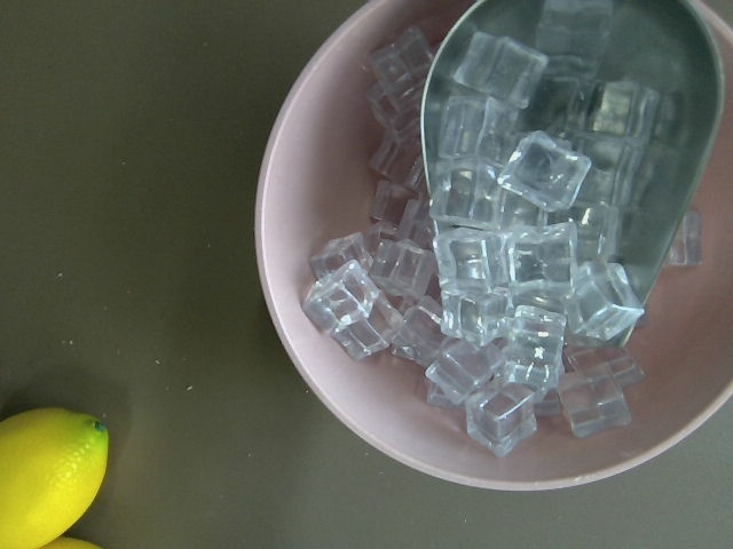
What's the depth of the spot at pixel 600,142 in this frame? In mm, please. 200 mm
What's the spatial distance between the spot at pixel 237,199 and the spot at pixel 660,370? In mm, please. 228 mm
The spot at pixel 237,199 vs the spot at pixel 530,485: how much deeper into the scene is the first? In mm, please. 90 mm
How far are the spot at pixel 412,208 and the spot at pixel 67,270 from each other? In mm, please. 203 mm
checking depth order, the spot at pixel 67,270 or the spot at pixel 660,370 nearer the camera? the spot at pixel 660,370
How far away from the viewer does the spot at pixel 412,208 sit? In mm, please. 255 mm
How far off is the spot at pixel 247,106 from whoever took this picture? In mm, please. 291 mm
